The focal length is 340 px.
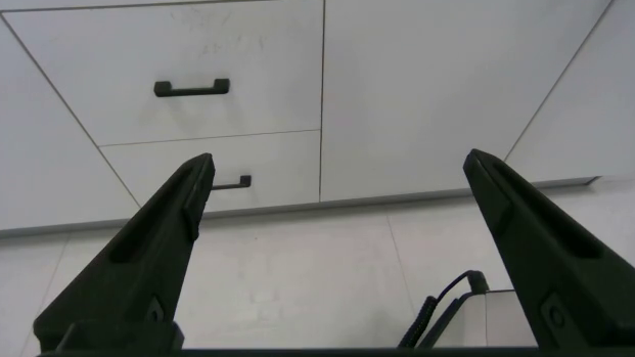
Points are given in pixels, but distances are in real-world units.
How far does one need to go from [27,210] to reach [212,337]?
449 mm

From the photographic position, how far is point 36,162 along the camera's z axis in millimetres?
567

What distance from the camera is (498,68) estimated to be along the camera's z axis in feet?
1.692

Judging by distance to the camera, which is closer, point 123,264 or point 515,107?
point 123,264

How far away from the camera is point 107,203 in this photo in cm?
67.2

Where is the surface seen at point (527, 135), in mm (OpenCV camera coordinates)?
(404, -83, 643)

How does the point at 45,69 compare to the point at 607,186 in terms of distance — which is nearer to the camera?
the point at 45,69

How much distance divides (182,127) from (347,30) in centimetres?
29.8

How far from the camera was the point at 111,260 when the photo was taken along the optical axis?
0.080 metres

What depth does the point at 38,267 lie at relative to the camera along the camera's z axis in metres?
0.733

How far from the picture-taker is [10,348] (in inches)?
24.61

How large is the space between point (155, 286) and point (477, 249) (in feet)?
2.697

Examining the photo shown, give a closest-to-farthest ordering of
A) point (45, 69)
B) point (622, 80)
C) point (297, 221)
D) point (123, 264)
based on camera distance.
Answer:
point (123, 264)
point (45, 69)
point (622, 80)
point (297, 221)

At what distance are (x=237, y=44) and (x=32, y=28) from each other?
0.798 ft

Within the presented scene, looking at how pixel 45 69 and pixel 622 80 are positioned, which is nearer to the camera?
pixel 45 69

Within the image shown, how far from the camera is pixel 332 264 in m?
0.753

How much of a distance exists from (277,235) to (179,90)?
0.429 meters

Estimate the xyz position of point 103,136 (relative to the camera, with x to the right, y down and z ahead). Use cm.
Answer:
(-34.9, -6.8, 54.4)

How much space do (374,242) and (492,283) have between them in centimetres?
26.8

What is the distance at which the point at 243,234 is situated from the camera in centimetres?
79.7

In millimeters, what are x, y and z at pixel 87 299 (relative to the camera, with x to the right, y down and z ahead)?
(-49, 26, 70)

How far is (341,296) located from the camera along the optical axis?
70.7 centimetres

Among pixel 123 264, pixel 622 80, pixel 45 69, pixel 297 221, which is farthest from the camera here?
pixel 297 221
